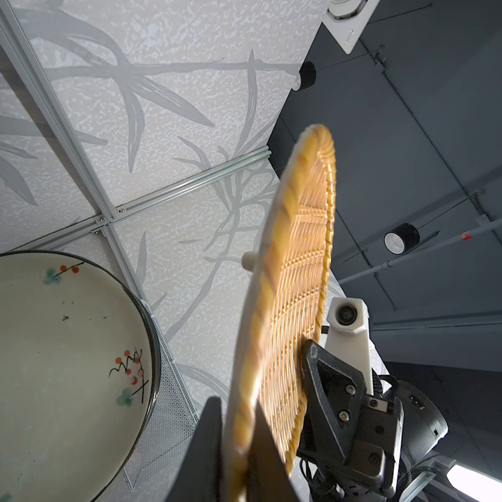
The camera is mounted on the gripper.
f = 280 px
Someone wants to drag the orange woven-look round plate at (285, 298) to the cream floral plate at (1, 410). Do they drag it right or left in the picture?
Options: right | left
left
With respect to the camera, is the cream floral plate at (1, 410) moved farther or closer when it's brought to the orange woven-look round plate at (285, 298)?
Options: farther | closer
closer
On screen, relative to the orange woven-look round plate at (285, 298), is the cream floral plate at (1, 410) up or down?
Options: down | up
down
